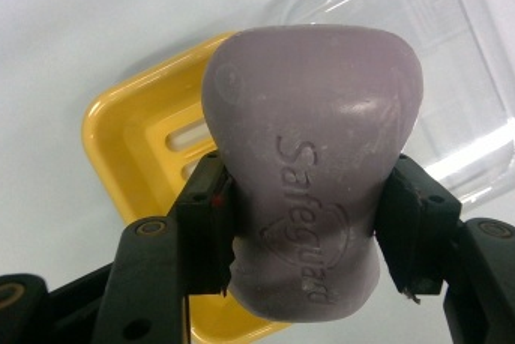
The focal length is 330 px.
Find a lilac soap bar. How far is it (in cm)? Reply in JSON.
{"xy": [311, 87], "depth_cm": 7.1}
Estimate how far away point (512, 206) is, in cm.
17.7
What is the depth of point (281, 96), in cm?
7.2
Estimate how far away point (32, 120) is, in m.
0.16
